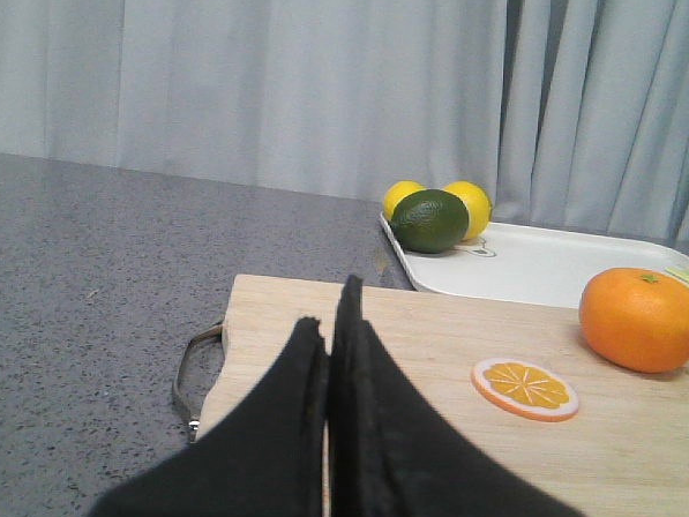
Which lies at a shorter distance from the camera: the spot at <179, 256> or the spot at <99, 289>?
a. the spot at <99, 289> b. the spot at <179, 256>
a
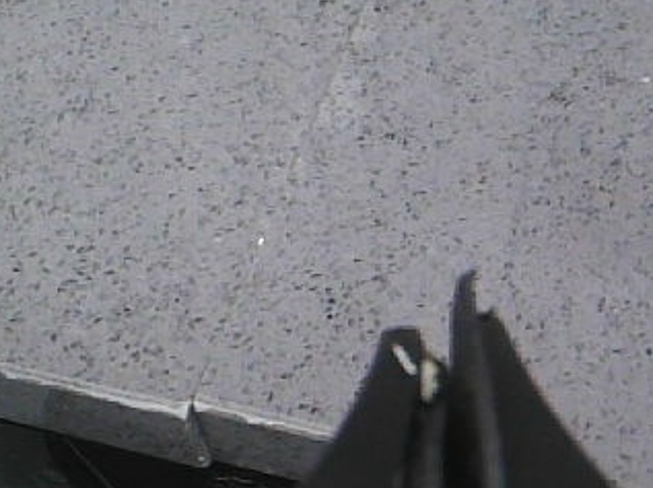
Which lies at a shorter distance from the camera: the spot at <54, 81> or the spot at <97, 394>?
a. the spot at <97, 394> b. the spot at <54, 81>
a
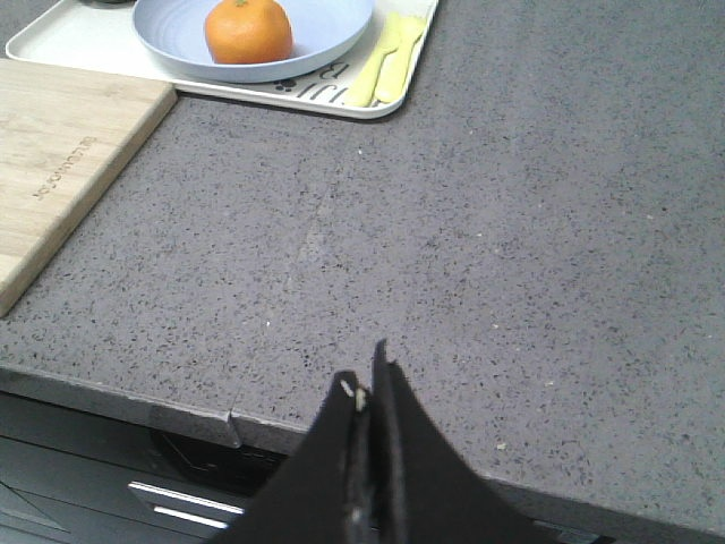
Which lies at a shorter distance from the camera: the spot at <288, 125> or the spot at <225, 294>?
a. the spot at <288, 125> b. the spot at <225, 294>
b
